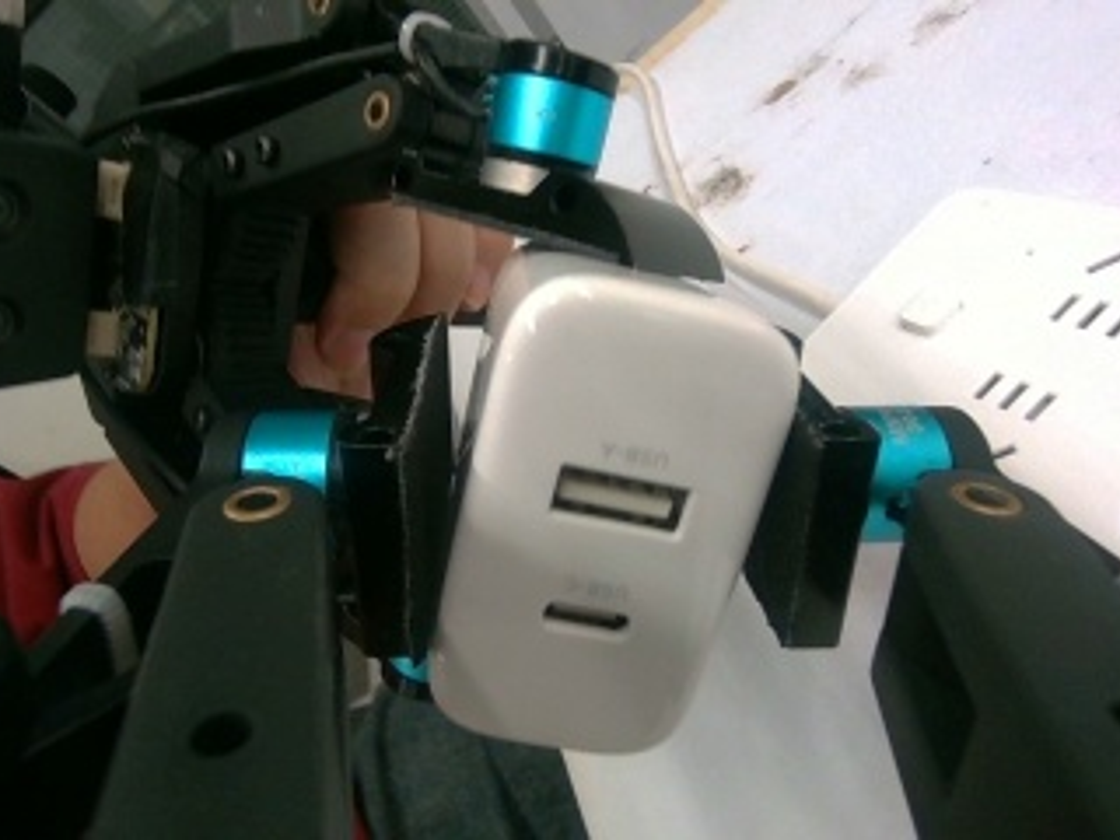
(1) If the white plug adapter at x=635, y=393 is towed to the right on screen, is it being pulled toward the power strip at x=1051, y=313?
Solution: yes
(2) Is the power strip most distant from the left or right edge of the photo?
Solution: left
